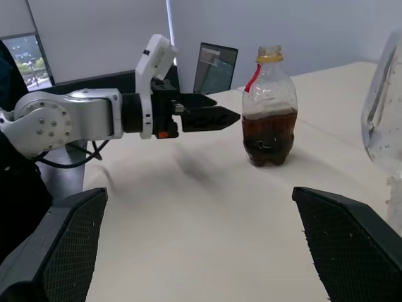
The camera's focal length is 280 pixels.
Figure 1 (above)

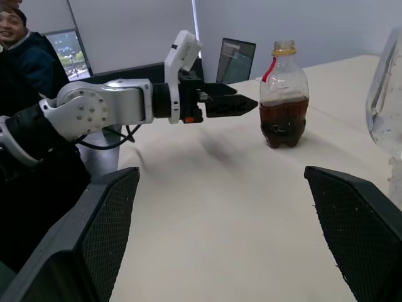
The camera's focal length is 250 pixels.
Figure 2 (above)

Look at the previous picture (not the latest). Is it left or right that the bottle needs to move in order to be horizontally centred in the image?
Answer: Left
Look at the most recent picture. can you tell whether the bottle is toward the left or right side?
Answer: Right
